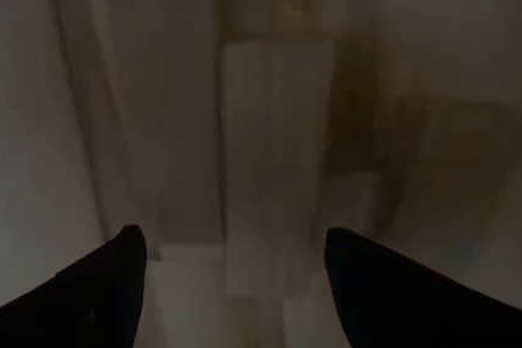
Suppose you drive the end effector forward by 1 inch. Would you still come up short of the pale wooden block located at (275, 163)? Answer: no
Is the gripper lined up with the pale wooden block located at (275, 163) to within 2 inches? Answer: yes
